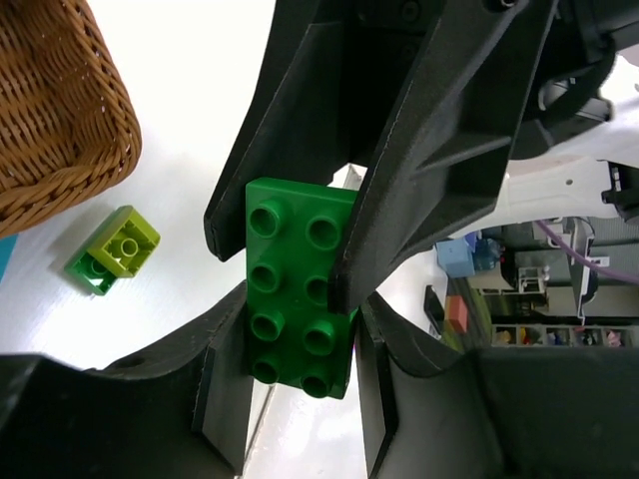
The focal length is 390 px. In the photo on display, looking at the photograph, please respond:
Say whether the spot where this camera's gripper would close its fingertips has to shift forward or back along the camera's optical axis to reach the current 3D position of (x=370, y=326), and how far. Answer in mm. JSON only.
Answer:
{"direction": "back", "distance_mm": 53}

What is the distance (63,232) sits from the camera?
10.63 inches

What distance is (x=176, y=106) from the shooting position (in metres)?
0.365

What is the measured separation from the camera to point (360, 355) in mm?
105

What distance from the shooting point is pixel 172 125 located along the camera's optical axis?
0.358 m

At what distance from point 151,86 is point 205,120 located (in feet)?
0.205

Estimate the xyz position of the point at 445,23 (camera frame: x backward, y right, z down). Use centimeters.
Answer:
(-9.1, 2.9, -5.1)

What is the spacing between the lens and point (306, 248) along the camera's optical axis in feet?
0.330

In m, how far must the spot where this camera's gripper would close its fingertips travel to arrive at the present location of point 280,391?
0.344

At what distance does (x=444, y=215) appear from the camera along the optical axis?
122 mm

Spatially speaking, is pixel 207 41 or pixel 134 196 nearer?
pixel 134 196

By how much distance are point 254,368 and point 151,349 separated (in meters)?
0.039

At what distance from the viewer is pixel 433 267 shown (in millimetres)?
1050

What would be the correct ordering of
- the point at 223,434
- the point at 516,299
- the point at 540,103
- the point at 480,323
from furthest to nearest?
the point at 516,299, the point at 480,323, the point at 540,103, the point at 223,434

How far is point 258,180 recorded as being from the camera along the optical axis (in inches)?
4.11

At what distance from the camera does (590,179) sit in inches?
15.88

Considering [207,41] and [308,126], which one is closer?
[308,126]

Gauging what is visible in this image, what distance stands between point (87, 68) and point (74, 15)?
29 millimetres

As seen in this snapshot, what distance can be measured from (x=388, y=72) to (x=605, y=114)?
177 mm

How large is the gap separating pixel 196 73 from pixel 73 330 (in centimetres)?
26.4

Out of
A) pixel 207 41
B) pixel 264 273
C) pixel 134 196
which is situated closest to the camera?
pixel 264 273

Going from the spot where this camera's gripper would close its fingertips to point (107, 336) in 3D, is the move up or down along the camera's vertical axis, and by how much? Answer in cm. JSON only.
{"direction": "down", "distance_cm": 5.4}

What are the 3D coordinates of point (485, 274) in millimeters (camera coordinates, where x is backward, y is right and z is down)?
(-4770, 1986, 427)

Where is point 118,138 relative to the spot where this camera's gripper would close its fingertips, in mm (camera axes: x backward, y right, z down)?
(-103, -126, -85)

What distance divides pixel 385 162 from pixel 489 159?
0.054 metres

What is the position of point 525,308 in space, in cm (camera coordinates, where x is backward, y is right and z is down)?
(-574.7, 299.1, 101.8)

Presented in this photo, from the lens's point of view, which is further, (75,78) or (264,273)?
(75,78)
